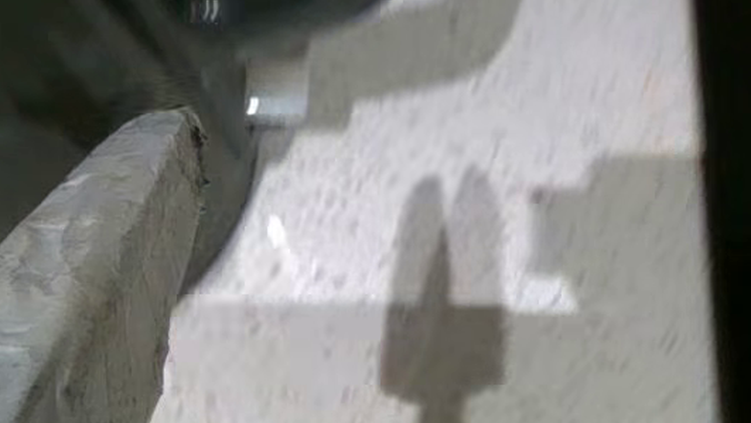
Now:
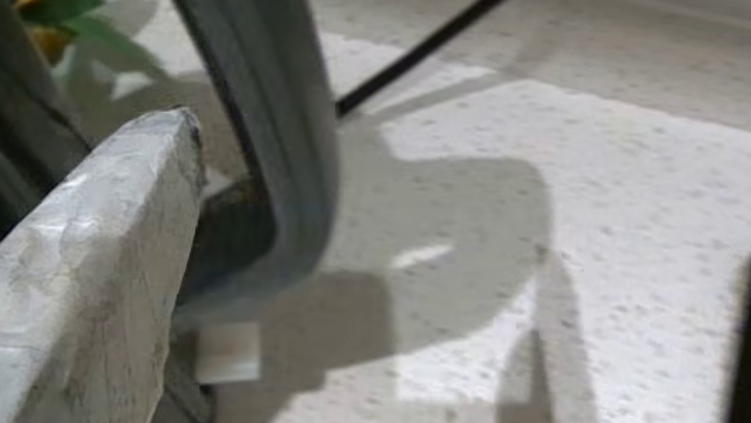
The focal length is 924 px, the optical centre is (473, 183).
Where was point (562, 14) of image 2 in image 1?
out of view
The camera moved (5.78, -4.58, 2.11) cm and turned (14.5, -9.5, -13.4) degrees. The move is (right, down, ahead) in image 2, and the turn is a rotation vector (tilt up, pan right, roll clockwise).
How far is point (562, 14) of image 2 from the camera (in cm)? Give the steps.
In image 1: out of view, so can't triangulate
Depth by eye ≈ 34.5 cm
